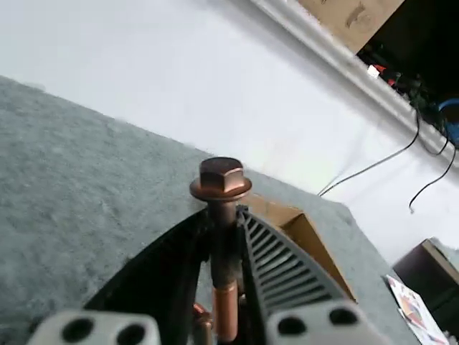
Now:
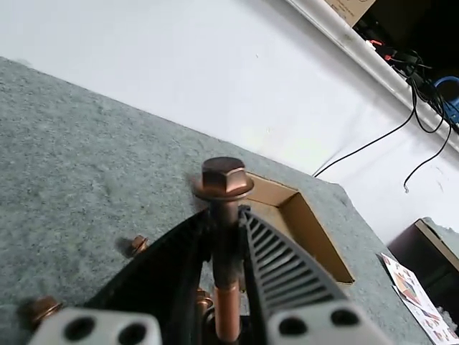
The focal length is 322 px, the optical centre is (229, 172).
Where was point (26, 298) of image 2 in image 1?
[37, 316]
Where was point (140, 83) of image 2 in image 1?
[149, 106]
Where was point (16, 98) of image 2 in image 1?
[31, 122]
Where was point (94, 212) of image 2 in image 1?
[104, 234]
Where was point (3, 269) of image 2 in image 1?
[15, 290]
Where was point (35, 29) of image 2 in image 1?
[51, 57]
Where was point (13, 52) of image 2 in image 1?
[30, 77]
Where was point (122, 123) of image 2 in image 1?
[131, 146]
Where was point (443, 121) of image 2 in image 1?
[448, 143]
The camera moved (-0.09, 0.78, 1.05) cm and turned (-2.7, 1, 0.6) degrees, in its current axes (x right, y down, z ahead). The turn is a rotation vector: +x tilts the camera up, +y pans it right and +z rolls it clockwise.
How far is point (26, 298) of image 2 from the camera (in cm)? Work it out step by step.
Same point in image 1: (37, 316)
Lens distortion: small
Without the rotation = (37, 316) rotated by (2.7, -1, -0.6) degrees = (35, 302)
Disparity in x = 35 - 26 = 9 px, too small to triangulate
Estimated depth: about 19.3 cm
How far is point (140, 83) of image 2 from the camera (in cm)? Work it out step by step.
Same point in image 1: (149, 106)
Lens distortion: small
Without the rotation = (149, 106) rotated by (2.7, -1, -0.6) degrees = (141, 91)
Disparity in y = 91 - 83 = 8 px, too small to triangulate
Estimated depth: about 45.5 cm
